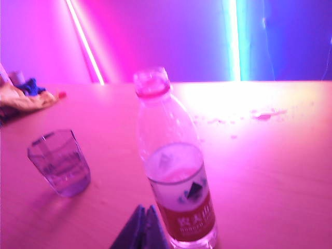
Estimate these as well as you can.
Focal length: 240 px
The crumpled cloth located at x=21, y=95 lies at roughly 925 millimeters from the camera.
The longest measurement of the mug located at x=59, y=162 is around 123 millimeters.
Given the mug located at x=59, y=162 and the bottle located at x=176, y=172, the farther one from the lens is the mug.
